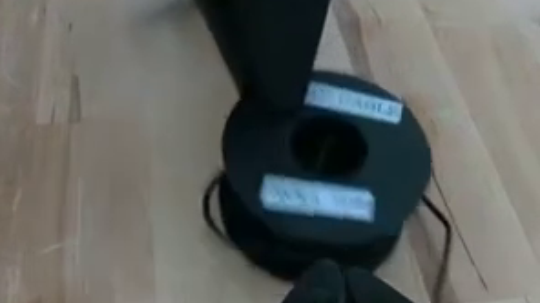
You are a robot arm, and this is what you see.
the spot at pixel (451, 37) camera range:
28.0 cm
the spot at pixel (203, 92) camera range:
25.0 cm
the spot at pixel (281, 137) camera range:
19.3 cm
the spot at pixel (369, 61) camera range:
26.7 cm
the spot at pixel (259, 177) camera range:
18.6 cm
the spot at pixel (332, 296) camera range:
8.8 cm
